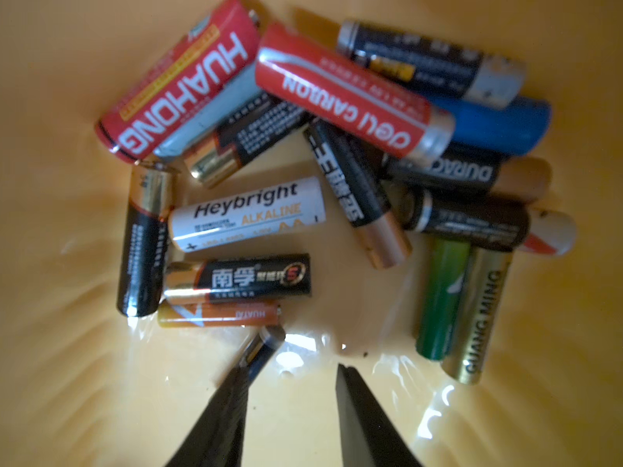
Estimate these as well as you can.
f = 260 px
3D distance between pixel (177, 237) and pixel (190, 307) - 3 cm
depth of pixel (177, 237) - 8 cm
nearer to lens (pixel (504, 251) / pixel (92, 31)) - pixel (92, 31)
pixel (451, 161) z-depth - 8 cm
